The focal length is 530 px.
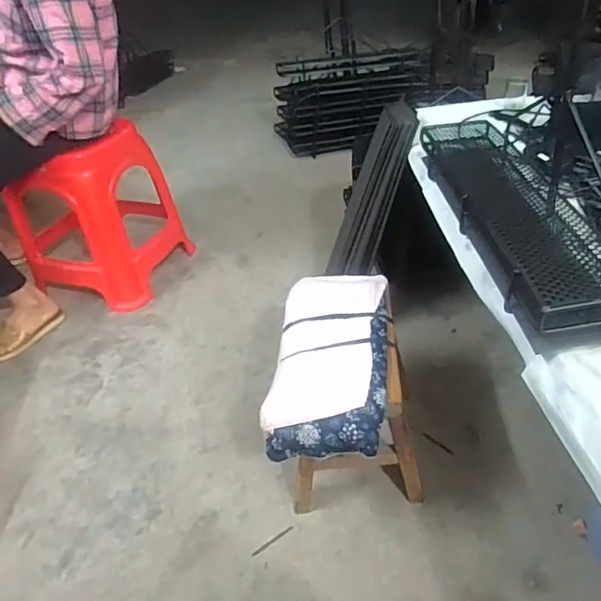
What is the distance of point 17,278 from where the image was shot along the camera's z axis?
1501mm

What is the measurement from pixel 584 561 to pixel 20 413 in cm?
125.3

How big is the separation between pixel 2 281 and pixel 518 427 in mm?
1340

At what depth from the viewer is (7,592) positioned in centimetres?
104.8

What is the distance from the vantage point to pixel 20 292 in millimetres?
1509

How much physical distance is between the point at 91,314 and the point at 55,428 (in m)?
0.393

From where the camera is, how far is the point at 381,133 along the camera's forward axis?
1201 millimetres

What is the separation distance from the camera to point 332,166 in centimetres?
214.2

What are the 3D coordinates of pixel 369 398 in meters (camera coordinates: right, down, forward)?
(0.118, 0.158, 0.865)

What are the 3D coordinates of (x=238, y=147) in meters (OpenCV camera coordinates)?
(-0.259, -0.685, 2.435)

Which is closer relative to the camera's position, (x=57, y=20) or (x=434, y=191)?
(x=434, y=191)

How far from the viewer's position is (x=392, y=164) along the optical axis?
1.192 metres

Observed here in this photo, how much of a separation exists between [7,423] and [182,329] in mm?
448

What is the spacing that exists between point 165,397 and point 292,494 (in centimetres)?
43.0

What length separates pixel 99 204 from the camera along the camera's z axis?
1.487 meters

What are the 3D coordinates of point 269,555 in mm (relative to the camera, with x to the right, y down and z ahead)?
(-48, 475, 1030)

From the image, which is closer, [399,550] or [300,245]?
[399,550]

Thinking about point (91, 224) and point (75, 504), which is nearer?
point (75, 504)

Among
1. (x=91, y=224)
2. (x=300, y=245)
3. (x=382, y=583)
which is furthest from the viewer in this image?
(x=300, y=245)

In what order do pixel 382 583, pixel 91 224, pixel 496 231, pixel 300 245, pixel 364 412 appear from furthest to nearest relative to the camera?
pixel 300 245, pixel 91 224, pixel 382 583, pixel 364 412, pixel 496 231

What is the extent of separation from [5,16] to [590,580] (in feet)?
5.385

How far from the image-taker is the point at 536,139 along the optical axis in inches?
41.16

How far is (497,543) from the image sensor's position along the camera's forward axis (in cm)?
98.2
